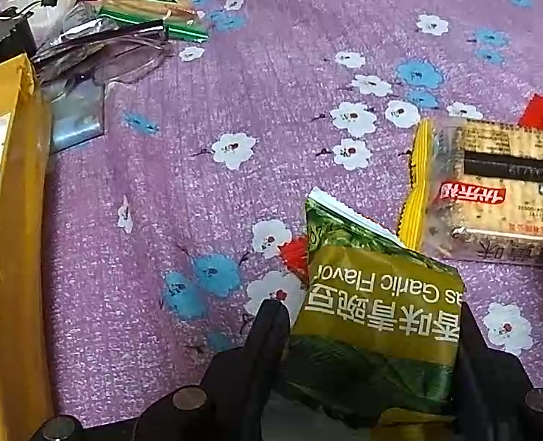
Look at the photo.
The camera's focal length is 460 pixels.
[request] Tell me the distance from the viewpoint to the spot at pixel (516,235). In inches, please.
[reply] 5.8 inches
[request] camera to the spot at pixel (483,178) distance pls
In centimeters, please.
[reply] 16.6 centimeters
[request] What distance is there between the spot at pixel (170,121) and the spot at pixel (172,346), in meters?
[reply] 0.134 meters
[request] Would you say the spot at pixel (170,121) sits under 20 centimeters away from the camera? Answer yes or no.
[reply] no
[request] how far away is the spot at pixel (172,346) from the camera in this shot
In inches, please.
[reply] 6.3 inches
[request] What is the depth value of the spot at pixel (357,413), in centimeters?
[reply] 9.3 centimeters
